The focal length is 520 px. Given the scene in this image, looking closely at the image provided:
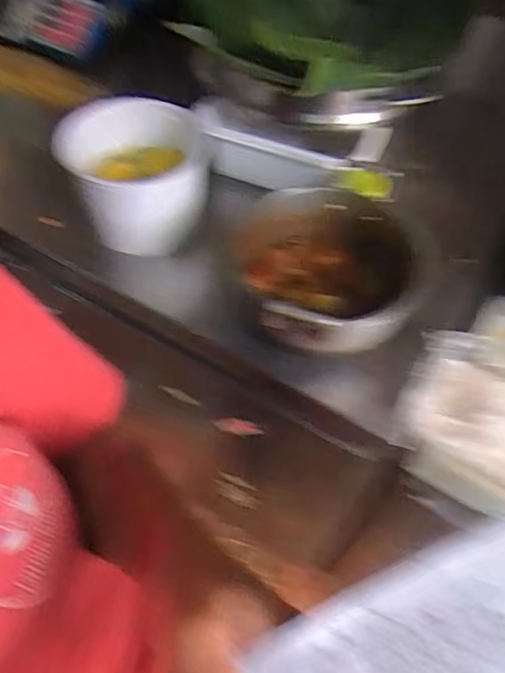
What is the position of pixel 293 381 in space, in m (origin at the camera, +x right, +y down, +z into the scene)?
(0.044, 0.048, 0.559)

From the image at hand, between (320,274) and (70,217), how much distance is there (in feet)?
1.289

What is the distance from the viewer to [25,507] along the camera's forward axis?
9.09 inches

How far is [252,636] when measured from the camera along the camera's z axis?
0.182 meters

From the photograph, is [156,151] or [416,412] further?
[156,151]

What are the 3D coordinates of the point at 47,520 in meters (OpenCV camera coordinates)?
(-0.095, 0.085, 0.242)

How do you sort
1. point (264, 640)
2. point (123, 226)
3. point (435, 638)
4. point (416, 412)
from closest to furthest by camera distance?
point (435, 638) < point (264, 640) < point (416, 412) < point (123, 226)

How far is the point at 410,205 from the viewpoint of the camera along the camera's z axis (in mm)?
738

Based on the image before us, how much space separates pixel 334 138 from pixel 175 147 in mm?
199

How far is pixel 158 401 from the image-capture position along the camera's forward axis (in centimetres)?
75.1

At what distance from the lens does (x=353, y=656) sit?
0.166m

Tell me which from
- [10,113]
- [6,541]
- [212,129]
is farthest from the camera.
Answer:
[10,113]

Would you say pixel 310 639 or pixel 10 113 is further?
pixel 10 113

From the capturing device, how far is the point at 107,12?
0.791 m

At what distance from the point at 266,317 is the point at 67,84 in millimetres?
600

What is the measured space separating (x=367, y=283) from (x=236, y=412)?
0.268 m

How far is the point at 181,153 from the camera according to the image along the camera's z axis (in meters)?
0.640

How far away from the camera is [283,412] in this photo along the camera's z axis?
606 millimetres

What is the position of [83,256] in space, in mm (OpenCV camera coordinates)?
(-206, -97, 636)

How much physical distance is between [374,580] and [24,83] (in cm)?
89.7

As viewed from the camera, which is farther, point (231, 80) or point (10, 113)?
point (10, 113)

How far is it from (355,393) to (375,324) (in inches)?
4.46

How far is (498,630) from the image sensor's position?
0.148 metres
